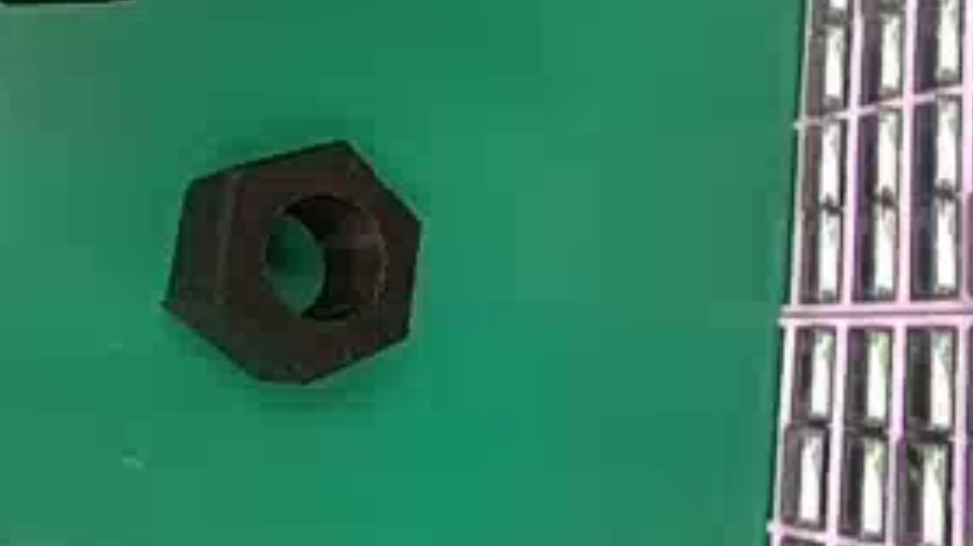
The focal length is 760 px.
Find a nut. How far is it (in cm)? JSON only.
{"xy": [229, 264], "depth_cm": 26.6}
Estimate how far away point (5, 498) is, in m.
0.262
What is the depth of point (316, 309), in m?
0.325
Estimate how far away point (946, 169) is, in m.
0.540
